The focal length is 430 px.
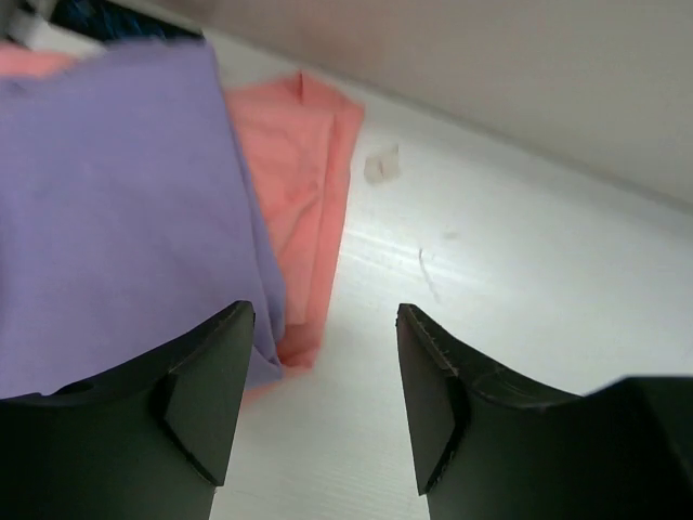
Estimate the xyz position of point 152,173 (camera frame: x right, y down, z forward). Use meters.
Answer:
(-0.115, -0.056, 0.262)

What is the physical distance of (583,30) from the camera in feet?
0.699

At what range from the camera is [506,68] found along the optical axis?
25.6cm

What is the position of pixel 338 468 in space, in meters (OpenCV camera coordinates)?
(0.000, 0.146, 0.303)

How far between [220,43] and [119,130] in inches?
4.31

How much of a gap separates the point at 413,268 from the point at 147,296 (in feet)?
0.597

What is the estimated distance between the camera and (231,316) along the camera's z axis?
0.125 metres

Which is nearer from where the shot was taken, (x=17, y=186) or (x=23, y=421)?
(x=23, y=421)

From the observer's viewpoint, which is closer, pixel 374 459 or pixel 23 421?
pixel 23 421

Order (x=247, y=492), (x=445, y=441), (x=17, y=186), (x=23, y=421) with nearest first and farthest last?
(x=23, y=421) < (x=445, y=441) < (x=17, y=186) < (x=247, y=492)

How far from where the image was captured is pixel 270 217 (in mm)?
291

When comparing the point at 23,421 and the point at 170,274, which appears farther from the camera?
the point at 170,274

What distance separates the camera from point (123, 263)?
26.0 centimetres

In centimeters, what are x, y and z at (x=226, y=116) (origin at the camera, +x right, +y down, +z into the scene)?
(-7.1, -9.4, 26.9)

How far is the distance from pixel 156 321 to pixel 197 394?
18.3 centimetres

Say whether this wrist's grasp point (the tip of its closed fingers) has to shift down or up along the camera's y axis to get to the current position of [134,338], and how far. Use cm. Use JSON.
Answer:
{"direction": "down", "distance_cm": 2.9}

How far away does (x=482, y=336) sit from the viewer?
1.036 ft

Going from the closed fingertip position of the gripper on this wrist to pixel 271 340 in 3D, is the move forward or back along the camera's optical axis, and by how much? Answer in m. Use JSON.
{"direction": "forward", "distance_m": 0.121}

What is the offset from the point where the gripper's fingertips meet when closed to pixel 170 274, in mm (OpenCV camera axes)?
(-98, -10, 112)

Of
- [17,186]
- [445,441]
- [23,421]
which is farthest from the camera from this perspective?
[17,186]

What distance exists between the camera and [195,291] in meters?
0.262

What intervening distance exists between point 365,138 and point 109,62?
0.575ft

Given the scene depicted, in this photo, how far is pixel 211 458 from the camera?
0.343 feet

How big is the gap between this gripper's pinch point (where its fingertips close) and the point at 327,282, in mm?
158

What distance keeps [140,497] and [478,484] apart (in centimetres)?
5.7

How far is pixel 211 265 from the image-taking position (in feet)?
0.866

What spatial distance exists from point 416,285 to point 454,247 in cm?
4.1
